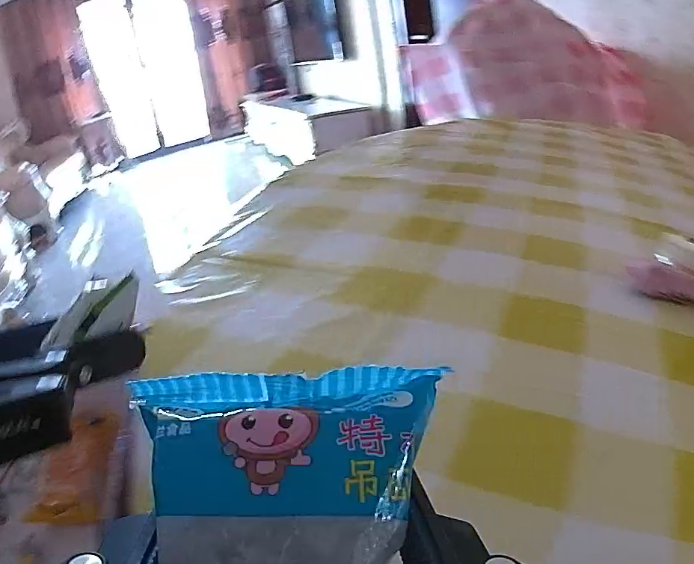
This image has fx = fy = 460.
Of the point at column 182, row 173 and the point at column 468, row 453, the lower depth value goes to the point at column 468, row 453.
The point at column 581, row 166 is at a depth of 61.3 cm.
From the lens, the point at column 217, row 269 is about 38.8 cm away.
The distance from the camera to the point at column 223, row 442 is 8.6 cm.
